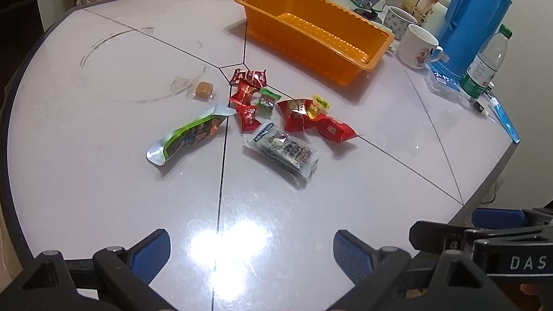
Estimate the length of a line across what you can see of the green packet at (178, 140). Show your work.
Physical size: about 11.9 cm
Edges: (148, 159), (232, 109)
Apparent size = sqrt((232 - 148)^2 + (159 - 109)^2) = 98 px
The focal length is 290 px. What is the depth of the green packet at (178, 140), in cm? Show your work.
Distance = focal length * physical size / apparent size = 290 * 11.9 / 98 = 35.2 cm
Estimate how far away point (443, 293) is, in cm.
6.0
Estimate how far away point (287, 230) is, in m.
0.313
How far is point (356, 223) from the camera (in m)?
0.332
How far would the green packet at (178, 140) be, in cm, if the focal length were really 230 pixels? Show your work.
Distance = focal length * physical size / apparent size = 230 * 11.9 / 98 = 27.9 cm
